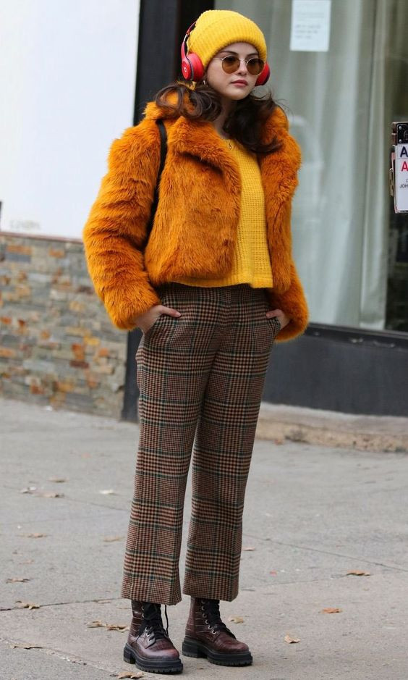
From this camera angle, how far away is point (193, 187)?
7389 mm

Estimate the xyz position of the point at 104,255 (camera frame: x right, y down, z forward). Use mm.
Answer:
(-306, -258, 7456)

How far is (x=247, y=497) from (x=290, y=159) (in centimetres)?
505

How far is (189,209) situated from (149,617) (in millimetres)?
1302

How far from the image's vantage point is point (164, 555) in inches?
301

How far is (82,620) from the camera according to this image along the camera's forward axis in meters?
8.60

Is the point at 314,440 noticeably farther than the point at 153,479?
Yes

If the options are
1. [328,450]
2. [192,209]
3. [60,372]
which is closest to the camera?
[192,209]

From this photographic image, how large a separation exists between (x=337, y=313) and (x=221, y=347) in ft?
29.7

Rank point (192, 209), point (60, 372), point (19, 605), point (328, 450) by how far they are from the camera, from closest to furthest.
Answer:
point (192, 209) < point (19, 605) < point (328, 450) < point (60, 372)

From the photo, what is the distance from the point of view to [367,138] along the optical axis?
16389 mm

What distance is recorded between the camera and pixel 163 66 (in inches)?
642

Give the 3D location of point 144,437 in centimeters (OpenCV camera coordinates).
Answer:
(-19, 31, 767)

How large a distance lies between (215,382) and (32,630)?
1.25m

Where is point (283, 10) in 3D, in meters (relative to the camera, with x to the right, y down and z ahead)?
(0.54, -2.26, 16.63)

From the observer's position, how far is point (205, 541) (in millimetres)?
7868

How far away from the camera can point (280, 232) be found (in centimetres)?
774

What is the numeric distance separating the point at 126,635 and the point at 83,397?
926 cm

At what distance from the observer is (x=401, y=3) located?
15.8 metres

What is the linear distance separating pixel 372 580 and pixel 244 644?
6.73 ft

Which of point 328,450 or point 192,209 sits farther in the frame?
point 328,450

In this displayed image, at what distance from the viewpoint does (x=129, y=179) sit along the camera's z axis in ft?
24.3
